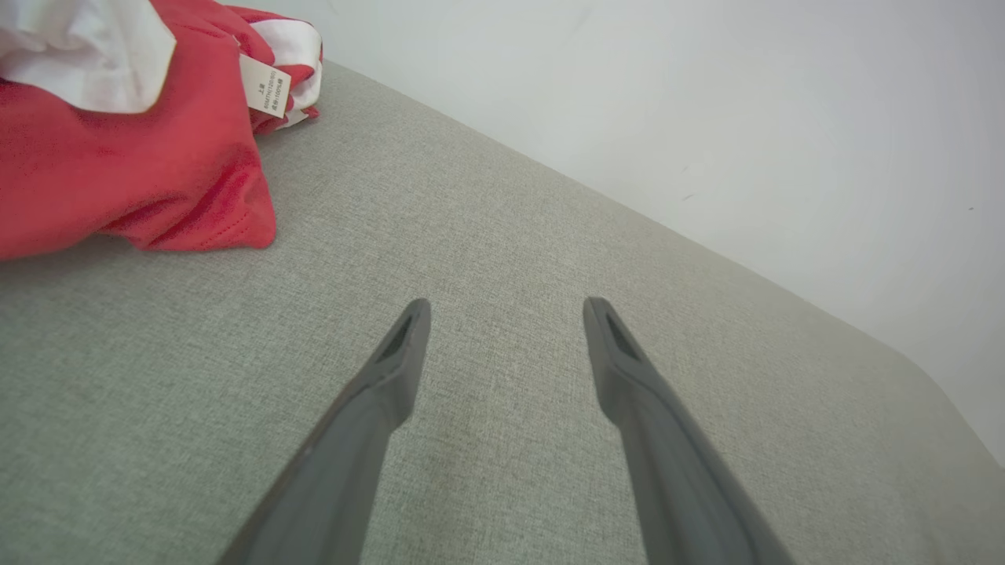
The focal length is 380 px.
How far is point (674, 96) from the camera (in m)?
0.523
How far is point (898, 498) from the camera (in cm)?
28.5
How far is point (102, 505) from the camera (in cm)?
12.2
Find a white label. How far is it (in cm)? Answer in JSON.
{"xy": [267, 81], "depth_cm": 22.2}
